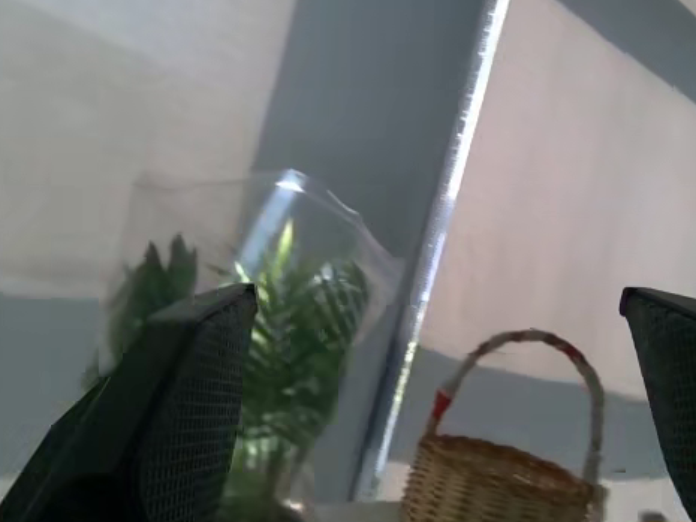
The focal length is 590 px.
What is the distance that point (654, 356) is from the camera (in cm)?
9.1

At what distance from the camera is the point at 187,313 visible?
83 millimetres

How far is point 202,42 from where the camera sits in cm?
70.7

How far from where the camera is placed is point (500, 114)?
0.922m

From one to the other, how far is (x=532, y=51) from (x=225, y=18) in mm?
491

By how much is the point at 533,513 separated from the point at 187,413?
578 millimetres

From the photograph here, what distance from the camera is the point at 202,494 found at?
8.0 cm

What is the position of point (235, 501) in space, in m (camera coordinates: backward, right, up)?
(-0.440, -0.082, -0.178)

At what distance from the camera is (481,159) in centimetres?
92.0

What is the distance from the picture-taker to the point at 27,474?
63 mm

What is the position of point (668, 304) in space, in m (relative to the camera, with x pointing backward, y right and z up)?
(-0.089, 0.050, -0.007)

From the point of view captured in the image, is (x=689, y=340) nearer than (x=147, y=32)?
Yes

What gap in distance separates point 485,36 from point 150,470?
92.5 centimetres

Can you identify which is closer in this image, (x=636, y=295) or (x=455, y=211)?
(x=636, y=295)

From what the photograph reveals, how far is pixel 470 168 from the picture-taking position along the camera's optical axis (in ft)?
3.000

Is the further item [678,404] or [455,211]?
[455,211]

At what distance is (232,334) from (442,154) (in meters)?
0.814
